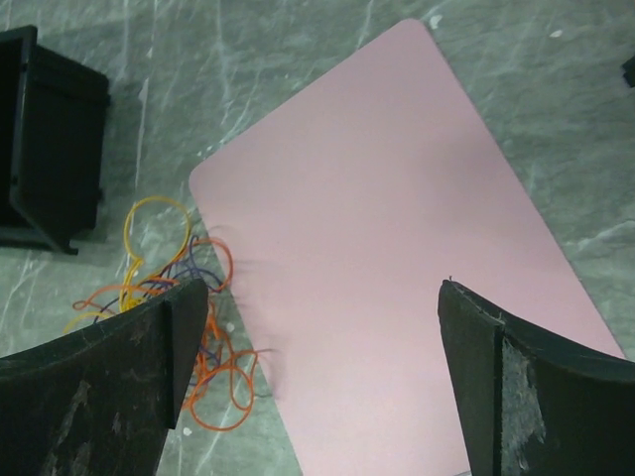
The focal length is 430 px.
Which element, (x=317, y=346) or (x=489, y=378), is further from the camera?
(x=317, y=346)

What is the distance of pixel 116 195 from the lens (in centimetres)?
40.4

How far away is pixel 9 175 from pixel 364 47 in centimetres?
37.1

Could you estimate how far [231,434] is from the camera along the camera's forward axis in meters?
0.333

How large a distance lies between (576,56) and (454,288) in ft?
0.672

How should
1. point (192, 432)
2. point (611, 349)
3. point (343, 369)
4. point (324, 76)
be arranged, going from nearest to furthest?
point (611, 349) → point (343, 369) → point (324, 76) → point (192, 432)

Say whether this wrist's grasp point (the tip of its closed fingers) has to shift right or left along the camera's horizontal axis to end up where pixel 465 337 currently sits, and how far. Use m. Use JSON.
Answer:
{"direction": "right", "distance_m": 0.038}

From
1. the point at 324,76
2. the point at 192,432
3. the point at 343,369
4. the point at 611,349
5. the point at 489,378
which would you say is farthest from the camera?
the point at 192,432

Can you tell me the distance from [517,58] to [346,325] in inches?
8.07

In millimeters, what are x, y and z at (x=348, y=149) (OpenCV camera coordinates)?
(22, -63, 304)

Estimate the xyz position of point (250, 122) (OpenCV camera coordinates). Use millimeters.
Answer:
(-53, -92, 345)

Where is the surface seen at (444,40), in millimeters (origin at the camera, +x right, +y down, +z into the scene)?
(85, -132, 281)

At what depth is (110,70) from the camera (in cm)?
41.9

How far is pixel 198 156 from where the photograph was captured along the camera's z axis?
14.38 inches

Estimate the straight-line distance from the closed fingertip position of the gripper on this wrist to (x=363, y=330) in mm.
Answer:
151

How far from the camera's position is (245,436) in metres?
0.328

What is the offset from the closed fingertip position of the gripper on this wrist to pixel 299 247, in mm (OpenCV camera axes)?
(-15, -11, 167)

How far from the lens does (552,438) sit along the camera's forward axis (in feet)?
0.223

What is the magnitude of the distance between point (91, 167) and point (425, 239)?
314mm

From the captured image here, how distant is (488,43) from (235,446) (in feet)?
1.108

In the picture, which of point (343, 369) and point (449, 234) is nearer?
point (449, 234)

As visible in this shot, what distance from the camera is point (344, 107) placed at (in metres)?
0.307

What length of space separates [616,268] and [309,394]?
0.210 m

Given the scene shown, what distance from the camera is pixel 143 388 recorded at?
0.103 meters

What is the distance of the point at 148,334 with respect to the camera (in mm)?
105

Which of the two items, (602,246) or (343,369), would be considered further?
(343,369)

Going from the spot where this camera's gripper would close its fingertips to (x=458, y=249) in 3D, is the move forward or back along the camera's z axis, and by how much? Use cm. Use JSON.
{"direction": "forward", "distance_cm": 11.8}
